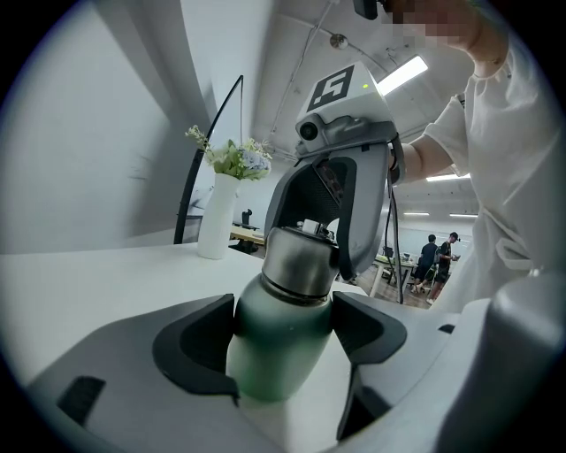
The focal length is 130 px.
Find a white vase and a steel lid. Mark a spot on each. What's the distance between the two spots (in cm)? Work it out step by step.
White vase: at (217, 218), depth ~ 34.7 cm
Steel lid: at (299, 263), depth ~ 7.8 cm
Difference in the image plane ~ 19.5 cm
Depth difference = 34.7 - 7.8 = 26.9 cm
Straight-line distance = sqrt(difference in the image plane**2 + depth difference**2) = sqrt(19.5**2 + 26.9**2) = 33.2 cm
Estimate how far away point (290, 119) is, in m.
2.594
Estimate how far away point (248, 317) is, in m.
0.079
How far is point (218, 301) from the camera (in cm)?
8.0
